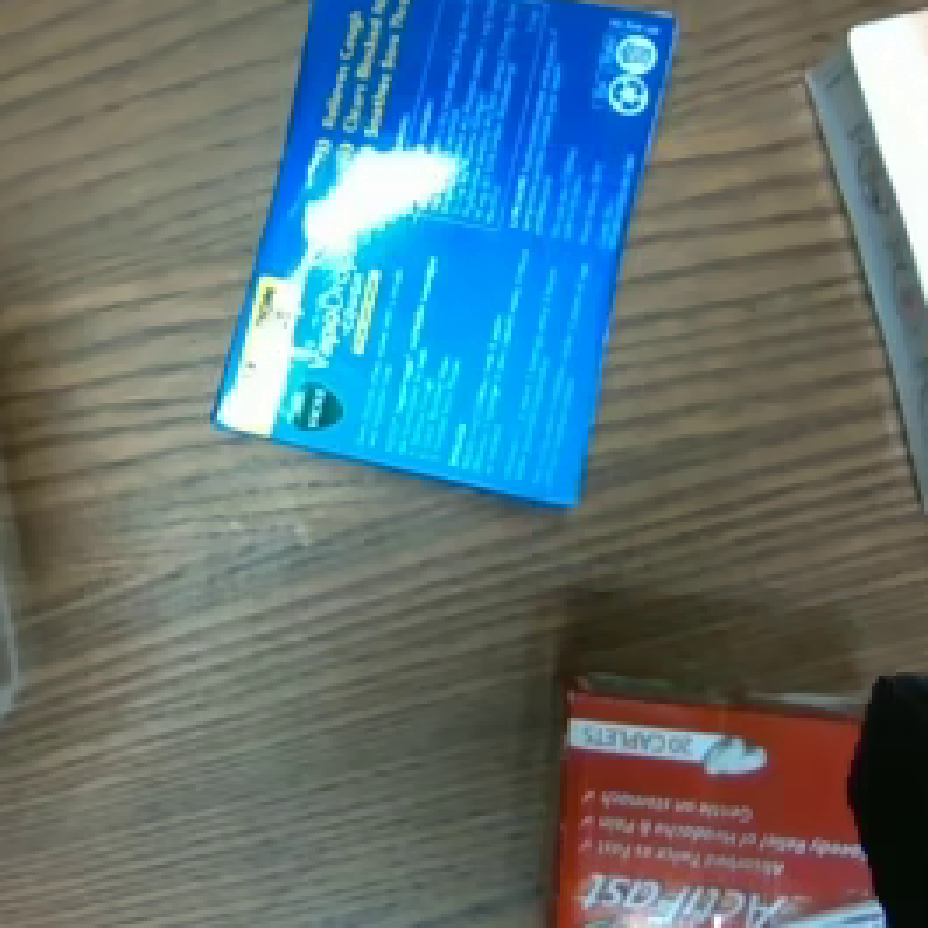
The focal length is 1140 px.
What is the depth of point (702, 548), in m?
0.267
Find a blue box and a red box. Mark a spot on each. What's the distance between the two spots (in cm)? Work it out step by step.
Blue box: pixel (485, 85), depth: about 25.4 cm
Red box: pixel (709, 845), depth: about 23.0 cm
Gap across the image: about 16.5 cm
Depth gap = 25.4 - 23.0 = 2.4 cm
Total distance = sqrt(gap across the image^2 + depth gap^2) = sqrt(16.5^2 + 2.4^2) = 16.7 cm
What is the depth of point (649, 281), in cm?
27.4
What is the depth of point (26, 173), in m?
0.296
